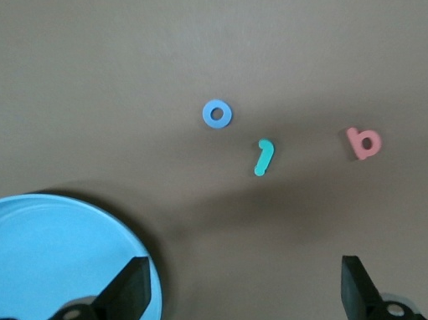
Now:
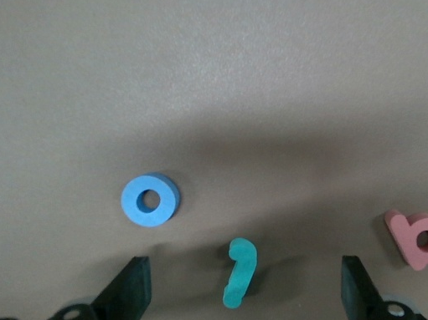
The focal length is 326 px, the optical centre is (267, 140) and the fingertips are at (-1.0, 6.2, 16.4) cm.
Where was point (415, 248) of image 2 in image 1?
[361, 147]
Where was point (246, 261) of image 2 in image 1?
[268, 150]
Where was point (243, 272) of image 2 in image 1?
[266, 156]
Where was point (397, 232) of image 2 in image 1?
[351, 137]
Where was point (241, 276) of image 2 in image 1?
[264, 158]
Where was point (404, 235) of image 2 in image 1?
[355, 140]
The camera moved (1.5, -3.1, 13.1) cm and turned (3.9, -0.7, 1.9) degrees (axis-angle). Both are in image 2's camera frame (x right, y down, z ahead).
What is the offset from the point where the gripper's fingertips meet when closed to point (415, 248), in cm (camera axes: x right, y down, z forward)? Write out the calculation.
Match in image 1: (361, 147)
Lens distortion: small
With the camera's turn undone = (361, 147) rotated by (-3.9, 0.7, -1.9) degrees = (366, 166)
Disparity in y = 166 − 248 = -82 px
Pixels from centre = 166 − 140 = 26 px
Depth = (focal length × move down − pixels from centre × move ahead) ÷ disparity = (326 × (-3.1) − 26 × 13.1) ÷ (-82) = (-1010.6 − 340.6) ÷ (-82) = -1351.2 ÷ (-82) = 16.5 cm
Right of the camera = (x − centre x) × depth ÷ focal length = (415 − 267) × 16.5 ÷ 326 = 7.5 cm
Down from the camera = (y − centre y) × depth ÷ focal length = (248 − 140) × 16.5 ÷ 326 = 5.5 cm
From the fingertips = (right, down, depth) − fingertips = (7.5, 5.5, 16.5) − (-1.0, 6.2, 16.4) = (8.5, -0.7, 0.1) cm
Would closing now pinch that exact spot? no
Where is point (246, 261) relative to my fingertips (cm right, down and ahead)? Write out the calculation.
Match in image 1: (268, 150)
Lens distortion: small
With the camera's turn undone = (268, 150) rotated by (-3.9, 0.7, -1.9) degrees = (273, 172)
Disparity in y = 172 − 261 = -89 px
Pixels from centre = 172 − 140 = 32 px
Depth = (focal length × move down − pixels from centre × move ahead) ÷ disparity = (326 × (-3.1) − 32 × 13.1) ÷ (-89) = (-1010.6 − 419.2) ÷ (-89) = -1429.8 ÷ (-89) = 16.1 cm
Right of the camera = (x − centre x) × depth ÷ focal length = (246 − 267) × 16.1 ÷ 326 = -1.0 cm
Down from the camera = (y − centre y) × depth ÷ focal length = (261 − 140) × 16.1 ÷ 326 = 6.0 cm
From the fingertips = (right, down, depth) − fingertips = (-1.0, 6.0, 16.1) − (-1.0, 6.2, 16.4) = (0.0, -0.2, -0.3) cm
Would closing now pinch that exact spot? yes
